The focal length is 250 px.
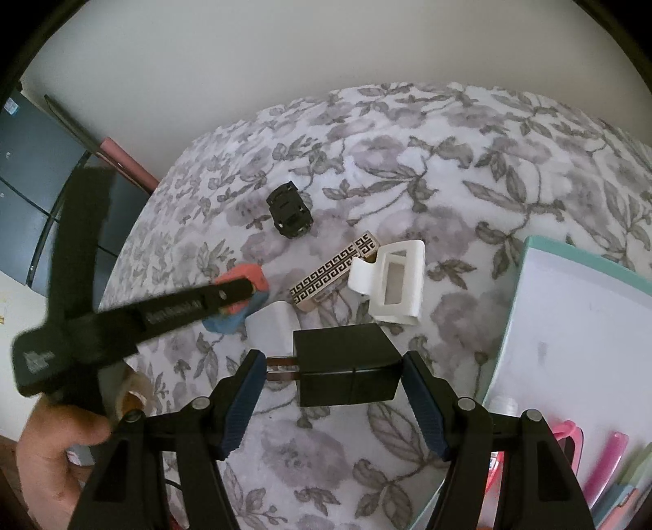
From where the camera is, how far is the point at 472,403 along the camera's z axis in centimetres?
7.0

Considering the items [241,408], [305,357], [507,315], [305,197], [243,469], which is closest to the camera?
[241,408]

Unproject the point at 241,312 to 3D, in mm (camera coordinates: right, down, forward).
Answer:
(-69, 19, 185)

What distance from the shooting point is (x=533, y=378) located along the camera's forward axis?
0.112 metres

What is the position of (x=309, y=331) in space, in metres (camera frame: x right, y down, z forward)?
(-0.011, 0.022, 0.126)

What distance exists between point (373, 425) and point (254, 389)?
0.096 metres

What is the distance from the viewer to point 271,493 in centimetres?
15.3

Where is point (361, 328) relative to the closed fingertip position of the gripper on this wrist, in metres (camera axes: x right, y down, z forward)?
(0.015, -0.015, 0.003)

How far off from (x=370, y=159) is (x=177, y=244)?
1.026ft

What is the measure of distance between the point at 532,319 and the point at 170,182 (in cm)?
76.9

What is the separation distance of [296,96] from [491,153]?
43.7cm

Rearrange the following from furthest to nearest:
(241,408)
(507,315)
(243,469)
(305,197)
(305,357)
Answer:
(305,197) > (243,469) > (507,315) > (305,357) > (241,408)

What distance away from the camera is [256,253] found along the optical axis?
258 millimetres

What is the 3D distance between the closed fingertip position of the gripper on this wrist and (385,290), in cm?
5.5

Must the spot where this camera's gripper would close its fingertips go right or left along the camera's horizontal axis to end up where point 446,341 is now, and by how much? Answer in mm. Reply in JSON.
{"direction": "right", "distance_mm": 76}

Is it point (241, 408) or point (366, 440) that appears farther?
point (366, 440)

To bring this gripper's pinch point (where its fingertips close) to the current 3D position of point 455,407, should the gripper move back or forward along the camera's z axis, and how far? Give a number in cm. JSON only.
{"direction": "back", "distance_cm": 5.8}

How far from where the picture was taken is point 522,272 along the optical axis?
0.378 ft

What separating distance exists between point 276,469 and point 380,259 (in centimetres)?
18.3

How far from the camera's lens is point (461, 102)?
0.220 m

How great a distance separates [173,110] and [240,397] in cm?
92.7

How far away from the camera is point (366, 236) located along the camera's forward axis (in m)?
0.189

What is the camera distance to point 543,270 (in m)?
0.130

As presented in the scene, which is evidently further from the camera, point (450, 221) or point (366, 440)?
point (450, 221)

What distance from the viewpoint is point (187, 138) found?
68.7 cm

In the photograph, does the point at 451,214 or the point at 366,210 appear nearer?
the point at 451,214

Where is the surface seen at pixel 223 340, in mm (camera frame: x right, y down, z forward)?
(-107, 53, 232)
